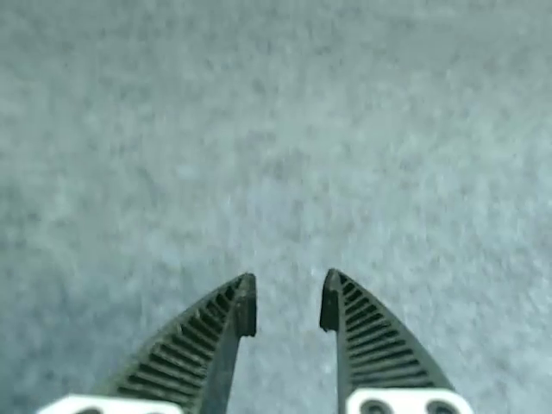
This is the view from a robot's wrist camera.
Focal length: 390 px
Between the spot at (x=266, y=49) and the spot at (x=71, y=151), the one more in the foreground is the spot at (x=71, y=151).
Measured from the camera, the spot at (x=124, y=277) is 6.6 inches away.
The estimated distance from the spot at (x=71, y=151) to the spot at (x=266, y=49) is 5.0 inches.
From the lens, the spot at (x=88, y=279) is about 6.5 inches away.
